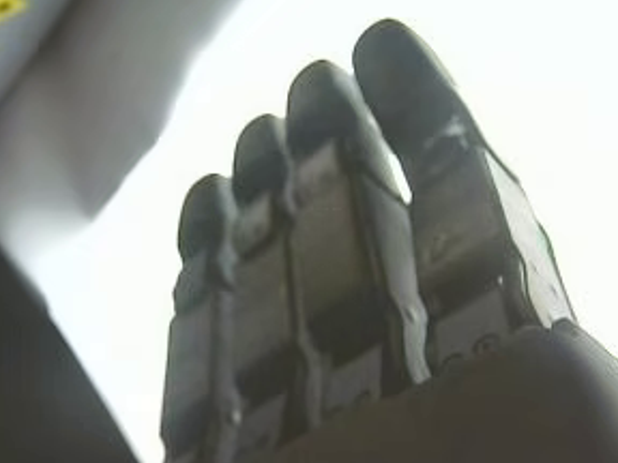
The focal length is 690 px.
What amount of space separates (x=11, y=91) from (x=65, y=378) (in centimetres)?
24.6

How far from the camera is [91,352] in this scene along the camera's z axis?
554 mm

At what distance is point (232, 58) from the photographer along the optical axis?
42.1 cm

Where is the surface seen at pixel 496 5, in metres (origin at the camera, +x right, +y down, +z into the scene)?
(0.082, -0.100, 0.339)

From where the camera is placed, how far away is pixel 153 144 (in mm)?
470

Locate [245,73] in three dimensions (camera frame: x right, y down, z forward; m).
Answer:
(-0.038, -0.092, 0.420)

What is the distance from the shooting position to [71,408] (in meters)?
0.589

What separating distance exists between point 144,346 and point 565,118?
13.06 inches

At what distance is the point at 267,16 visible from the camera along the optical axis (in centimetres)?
40.1

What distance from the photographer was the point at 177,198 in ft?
1.566

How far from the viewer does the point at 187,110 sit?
0.448 m

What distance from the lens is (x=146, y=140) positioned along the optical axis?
1.544 ft

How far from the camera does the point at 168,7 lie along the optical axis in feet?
1.403

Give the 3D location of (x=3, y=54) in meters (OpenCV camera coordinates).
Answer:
(-0.205, -0.119, 0.461)
